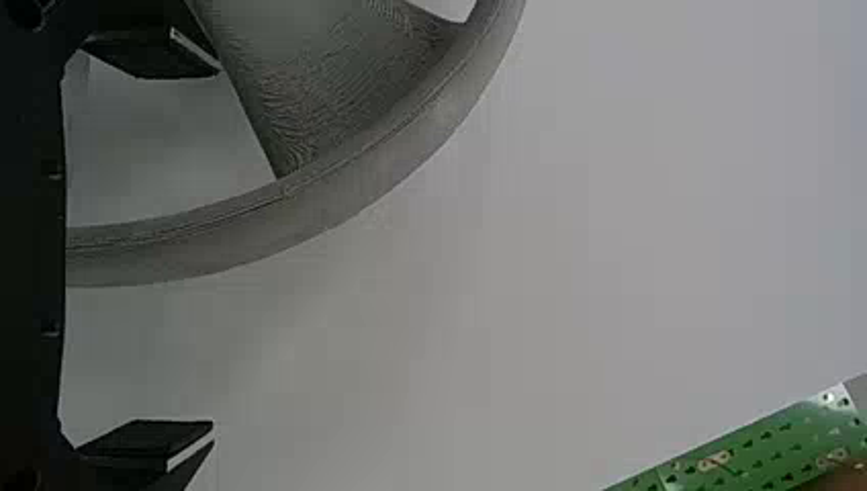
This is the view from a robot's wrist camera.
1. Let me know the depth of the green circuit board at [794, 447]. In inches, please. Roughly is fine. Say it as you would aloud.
forty inches
